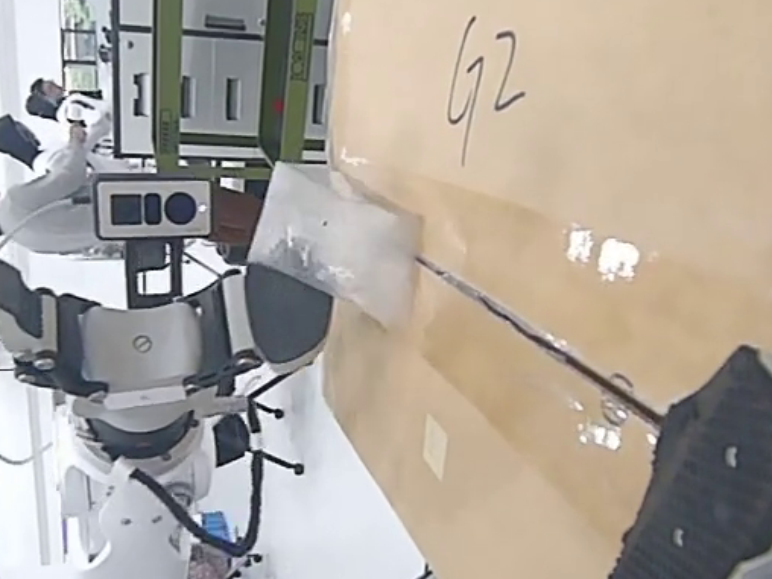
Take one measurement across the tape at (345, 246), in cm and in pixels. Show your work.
Actual span ≈ 4.4 cm
Opposite edges: (318, 288), (361, 197)
Span in pixels = √((361 - 318)² + (288 - 197)²) = 101 px
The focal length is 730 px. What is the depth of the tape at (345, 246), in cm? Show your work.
Depth = focal length · actual span / span in pixels = 730 · 4.4 / 101 = 31.8 cm
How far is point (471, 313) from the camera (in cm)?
24.0
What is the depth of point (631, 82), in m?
0.160
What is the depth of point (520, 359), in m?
0.213
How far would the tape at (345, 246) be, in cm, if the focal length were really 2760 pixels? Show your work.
Depth = focal length · actual span / span in pixels = 2760 · 4.4 / 101 = 120.2 cm
